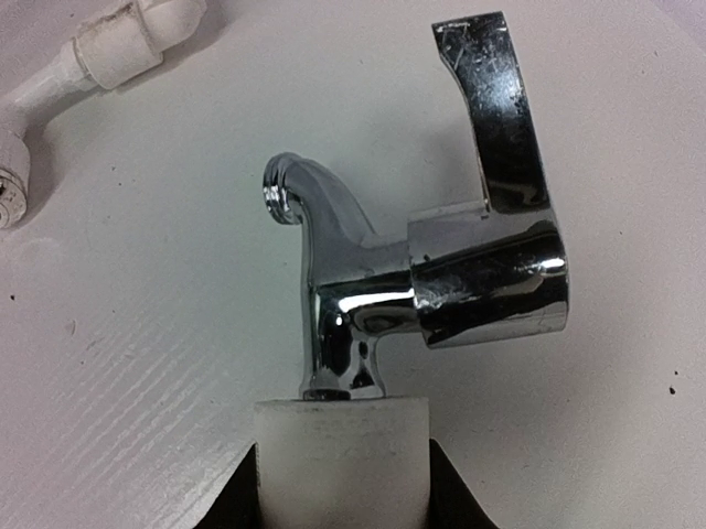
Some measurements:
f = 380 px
[request] the depth at the short white plastic fitting at pixel (343, 452)? No need to be exact.
[reply] 0.06 m
[request] Compared with the pipe at pixel (100, 61), is point (423, 419) closer to the camera?
[reply] yes
[request] Pick the nearer of point (267, 294) and point (566, 73).
[reply] point (267, 294)
[request] Estimate how far from the lens point (286, 321) is. No need to be exact.
[reply] 0.12 m
[request] Is point (236, 475) less than 0.13 m from the camera?
[reply] yes
[request] Which one is deeper in the image, point (447, 282) or point (643, 439)?
[reply] point (643, 439)
